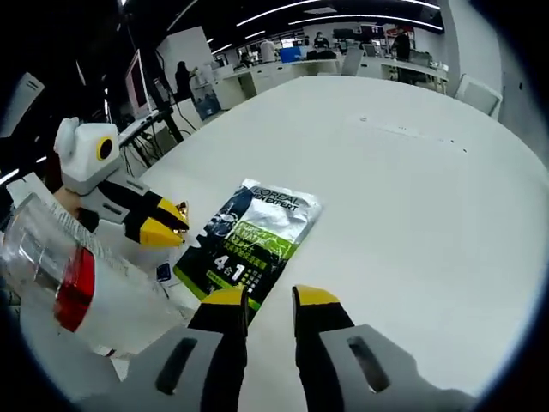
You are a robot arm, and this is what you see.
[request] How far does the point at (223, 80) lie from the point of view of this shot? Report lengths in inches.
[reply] The estimated depth of the point at (223, 80) from the camera is 103.7 inches.
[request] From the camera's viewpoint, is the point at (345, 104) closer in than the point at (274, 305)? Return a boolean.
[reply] False
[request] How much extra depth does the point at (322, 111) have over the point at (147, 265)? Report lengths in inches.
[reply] The offset in depth of the point at (322, 111) relative to the point at (147, 265) is 6.9 inches.
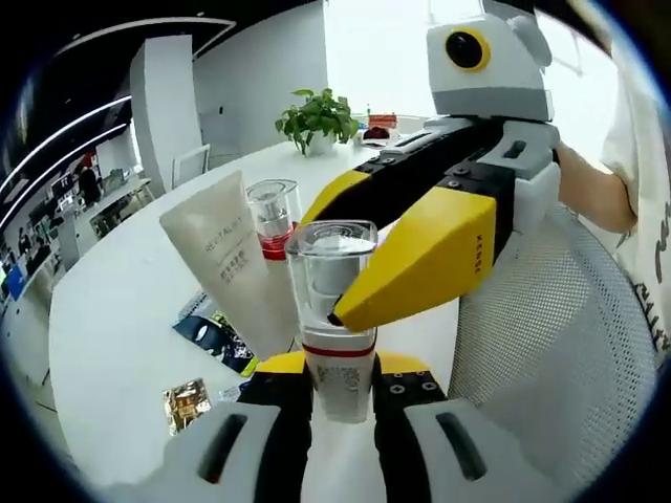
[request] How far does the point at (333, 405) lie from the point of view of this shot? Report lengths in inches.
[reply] The estimated depth of the point at (333, 405) from the camera is 3.5 inches.
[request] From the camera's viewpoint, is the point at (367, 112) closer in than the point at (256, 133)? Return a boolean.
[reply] True
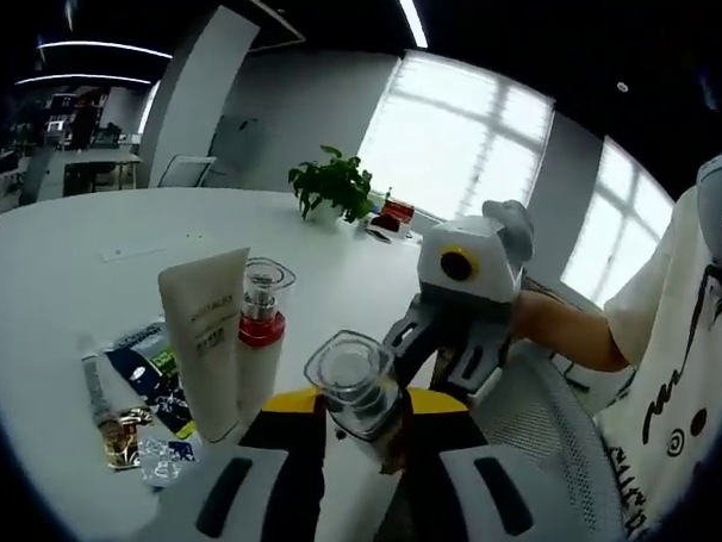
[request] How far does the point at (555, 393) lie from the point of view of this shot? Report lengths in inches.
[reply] The estimated depth of the point at (555, 393) from the camera is 6.6 inches.
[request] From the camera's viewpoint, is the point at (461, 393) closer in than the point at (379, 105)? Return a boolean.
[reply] True
